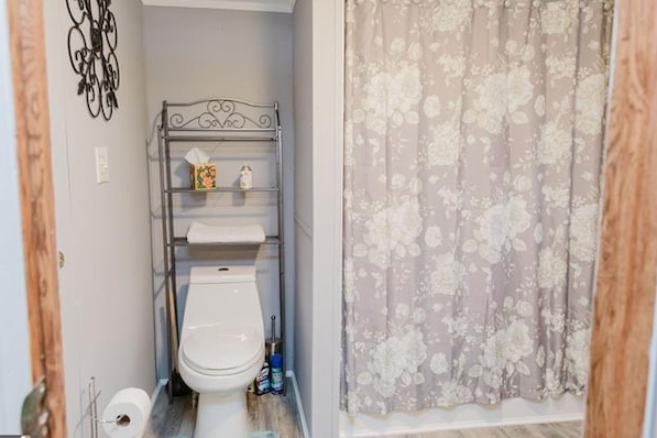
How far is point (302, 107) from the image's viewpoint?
7.84ft

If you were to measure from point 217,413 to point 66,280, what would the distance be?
42.5 inches

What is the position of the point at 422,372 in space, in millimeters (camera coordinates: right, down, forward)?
(481, 790, 2321)

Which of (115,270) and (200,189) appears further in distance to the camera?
(200,189)

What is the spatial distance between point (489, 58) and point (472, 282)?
1095mm

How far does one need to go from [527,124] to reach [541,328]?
1066 millimetres

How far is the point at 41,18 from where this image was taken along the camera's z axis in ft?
2.02

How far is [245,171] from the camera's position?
8.58 ft

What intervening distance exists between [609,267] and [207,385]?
1.79 m

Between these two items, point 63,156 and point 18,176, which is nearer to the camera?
point 18,176

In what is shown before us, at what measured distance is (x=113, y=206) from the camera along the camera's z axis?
1952mm

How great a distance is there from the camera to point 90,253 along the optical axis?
65.6 inches

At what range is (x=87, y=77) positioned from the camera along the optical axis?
1.67 meters

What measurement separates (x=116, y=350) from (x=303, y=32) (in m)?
1.75

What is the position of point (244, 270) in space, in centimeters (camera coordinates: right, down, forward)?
(-49, 30, 264)

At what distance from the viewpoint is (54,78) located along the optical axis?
1.38 metres

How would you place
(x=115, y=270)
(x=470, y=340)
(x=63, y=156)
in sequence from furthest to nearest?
(x=470, y=340), (x=115, y=270), (x=63, y=156)

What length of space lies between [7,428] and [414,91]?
76.8 inches

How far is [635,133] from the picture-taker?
2.15 ft

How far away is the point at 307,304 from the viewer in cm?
231

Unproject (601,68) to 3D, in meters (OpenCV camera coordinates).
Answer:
(1.36, -0.75, 2.27)

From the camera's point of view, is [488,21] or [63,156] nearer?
[63,156]

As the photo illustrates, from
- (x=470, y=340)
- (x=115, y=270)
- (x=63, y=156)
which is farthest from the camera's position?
(x=470, y=340)
